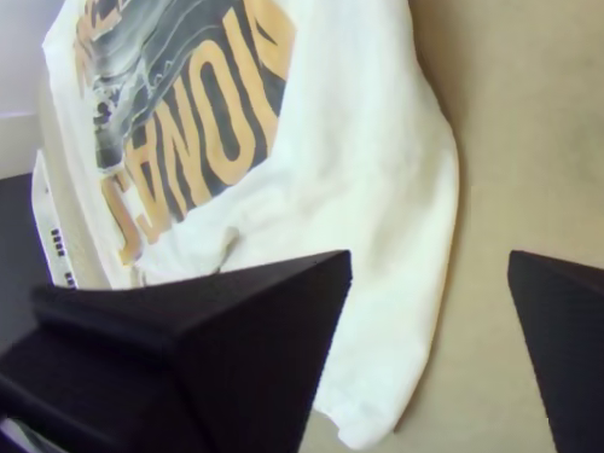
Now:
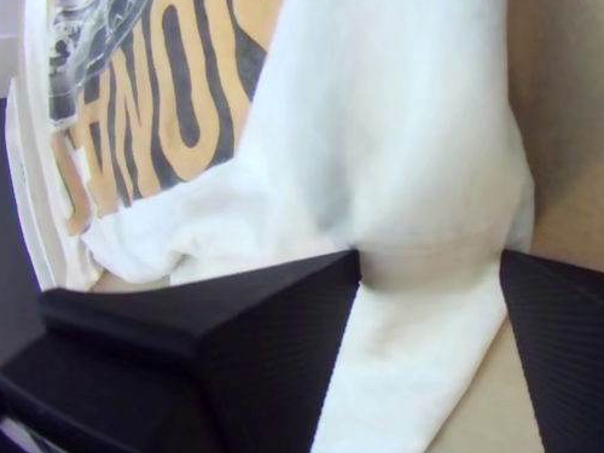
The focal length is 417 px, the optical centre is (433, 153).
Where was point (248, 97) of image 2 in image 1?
[275, 114]
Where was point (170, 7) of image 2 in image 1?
[206, 63]
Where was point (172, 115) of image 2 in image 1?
[216, 141]
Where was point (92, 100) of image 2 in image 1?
[140, 145]
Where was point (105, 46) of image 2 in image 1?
[148, 101]
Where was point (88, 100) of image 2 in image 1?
[137, 146]
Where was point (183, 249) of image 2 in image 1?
[232, 228]
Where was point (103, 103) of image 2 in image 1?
[151, 145]
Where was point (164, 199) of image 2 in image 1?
[215, 203]
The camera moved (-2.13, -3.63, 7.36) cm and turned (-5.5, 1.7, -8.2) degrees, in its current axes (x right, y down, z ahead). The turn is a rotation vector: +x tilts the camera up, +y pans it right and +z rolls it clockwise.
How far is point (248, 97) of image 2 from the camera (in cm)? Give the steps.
Match in image 1: (275, 114)
Lens distortion: too large to triangulate
Estimated depth ≈ 15.6 cm
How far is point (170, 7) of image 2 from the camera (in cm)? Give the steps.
Match in image 1: (206, 63)
Lens distortion: too large to triangulate
Estimated depth ≈ 17.6 cm
